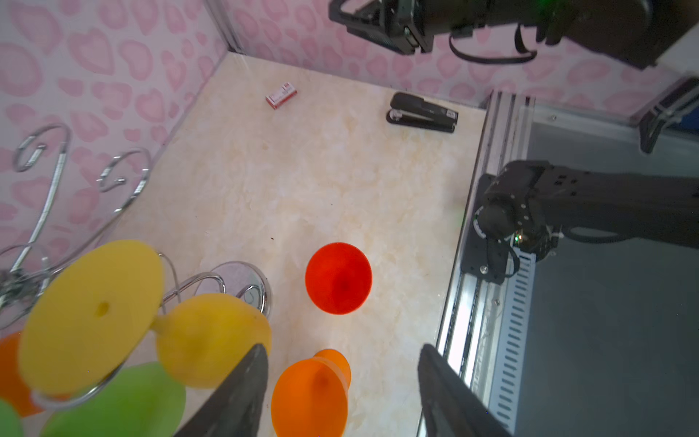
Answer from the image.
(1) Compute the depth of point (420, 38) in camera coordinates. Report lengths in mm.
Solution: approx. 243 mm
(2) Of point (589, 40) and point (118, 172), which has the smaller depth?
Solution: point (589, 40)
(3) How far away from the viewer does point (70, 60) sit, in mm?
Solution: approx. 434 mm
